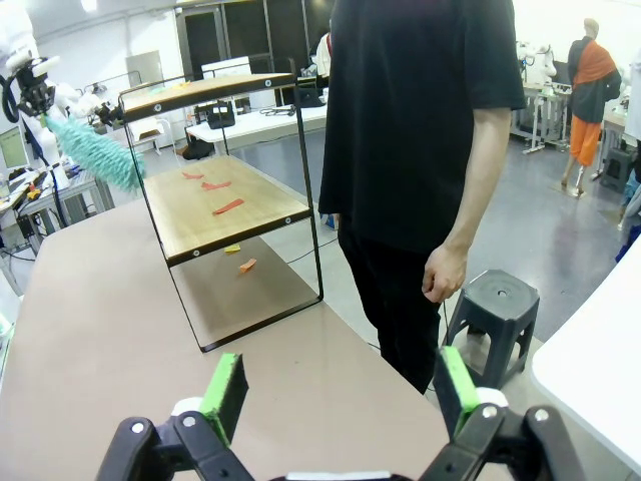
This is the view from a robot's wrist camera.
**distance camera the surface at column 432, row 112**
20.3 inches

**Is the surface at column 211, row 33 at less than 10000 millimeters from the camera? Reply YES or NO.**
YES

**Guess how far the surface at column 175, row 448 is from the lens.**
3.5 inches

